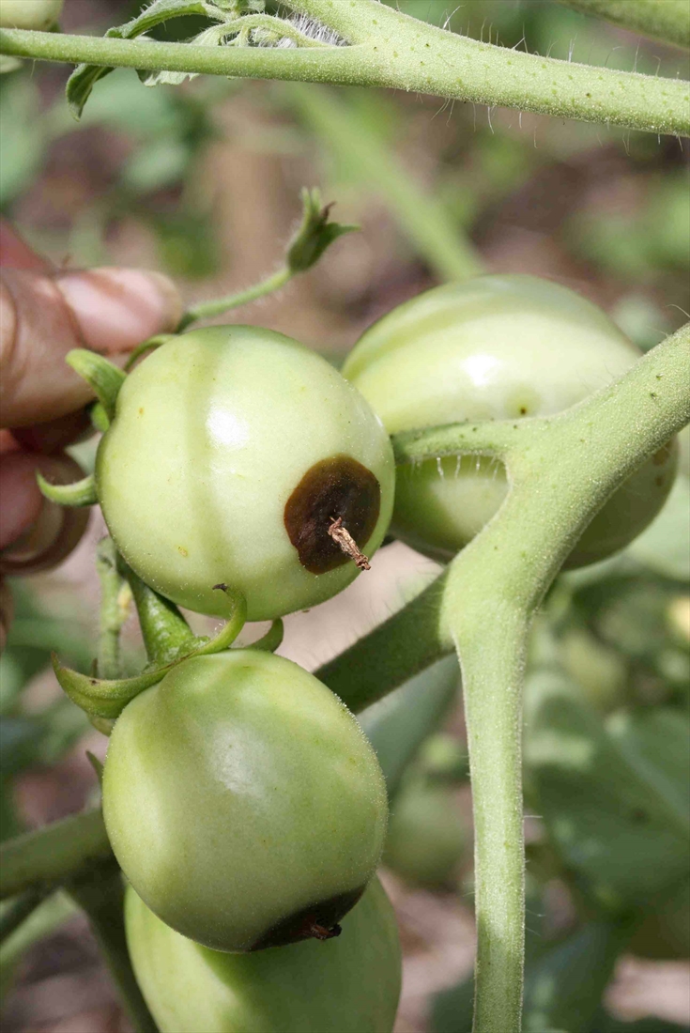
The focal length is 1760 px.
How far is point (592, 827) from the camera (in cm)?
29.6
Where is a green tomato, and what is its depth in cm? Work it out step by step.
Position in the image: (495, 381)
Edge pixels: (395, 310), (640, 530)
Apparent size = √((640 - 395)² + (530 - 310)²) = 329 px
True size ≈ 4.3 cm
Depth = focal length · true size / apparent size = 1760 · 4.3 / 329 = 23.0 cm
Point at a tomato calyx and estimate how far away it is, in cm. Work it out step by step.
Position in the image: (161, 650)
Edge pixels: (69, 695), (245, 605)
Apparent size = √((245 - 69)² + (695 - 605)²) = 198 px
True size ≈ 2.3 cm
Depth = focal length · true size / apparent size = 1760 · 2.3 / 198 = 20.4 cm
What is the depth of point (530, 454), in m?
0.210
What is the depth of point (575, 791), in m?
0.300
